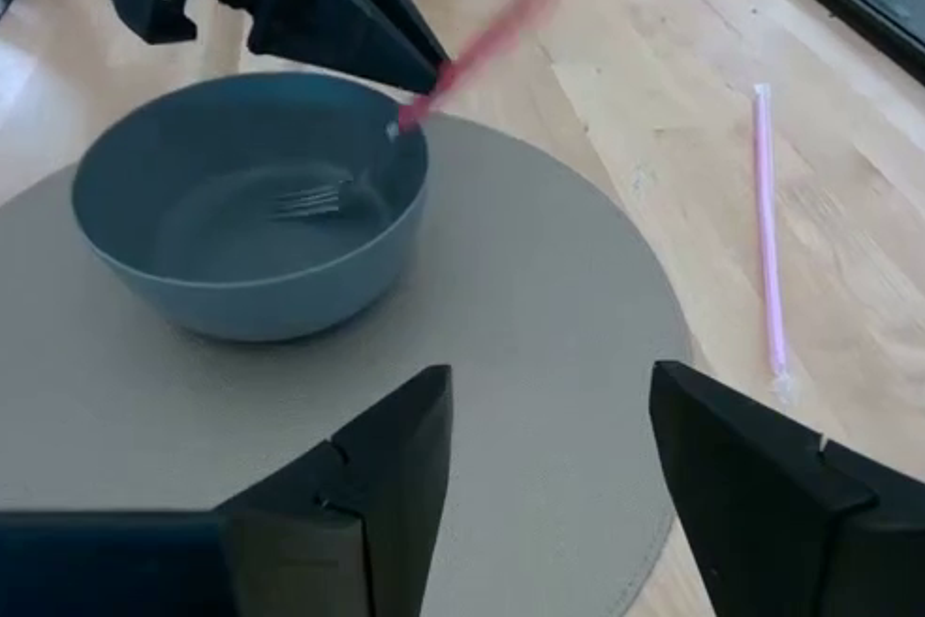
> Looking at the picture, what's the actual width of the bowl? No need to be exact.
15 cm
